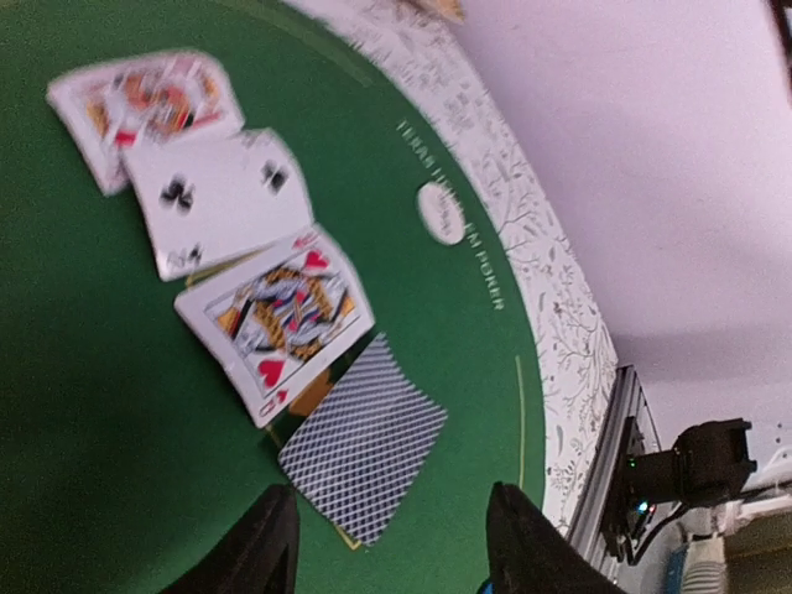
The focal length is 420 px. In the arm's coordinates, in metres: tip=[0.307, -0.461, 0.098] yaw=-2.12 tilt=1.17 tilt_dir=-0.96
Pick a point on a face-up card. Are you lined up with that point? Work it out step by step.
Face-up card: pixel (281, 314)
Going straight down, the gripper lands at: (258, 504)
Offset right in the image ≈ -0.005 m, after correcting for the viewing angle (in raw pixels, the point is right of the landing spot)
Offset up in the image ≈ 0.074 m
Image right, in the arm's axes = (cos(yaw), sin(yaw)) = (cos(-2.12), sin(-2.12)) = (-0.522, -0.853)
Image up, in the arm's axes = (-sin(yaw), cos(yaw)) = (0.853, -0.522)
Move = offset right · image right + offset up · image up = -0.005 · (-0.522, -0.853) + 0.074 · (0.853, -0.522) = (0.066, -0.034) m
New position = tip + move = (0.307, -0.461) + (0.066, -0.034) = (0.373, -0.495) m
Length of the move = √(0.066² + (-0.034)²) = 0.074 m
Lined up (within 0.02 m)? 0.074 ≥ 0.02, so no
